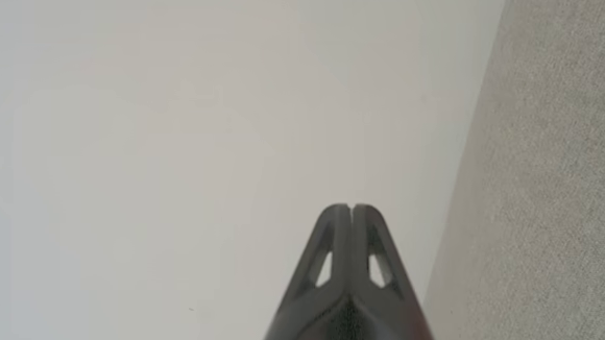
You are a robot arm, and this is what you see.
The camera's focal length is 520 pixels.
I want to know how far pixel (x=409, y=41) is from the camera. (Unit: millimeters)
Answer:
About 607 millimeters
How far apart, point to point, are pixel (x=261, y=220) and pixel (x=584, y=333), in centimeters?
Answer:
About 55.3 centimeters
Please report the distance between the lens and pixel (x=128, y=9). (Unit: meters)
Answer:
About 0.584 meters
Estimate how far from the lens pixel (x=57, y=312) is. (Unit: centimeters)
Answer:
About 83.6 centimeters
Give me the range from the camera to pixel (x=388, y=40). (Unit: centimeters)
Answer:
About 60.7 centimeters
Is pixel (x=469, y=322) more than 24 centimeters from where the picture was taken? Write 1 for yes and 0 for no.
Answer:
1
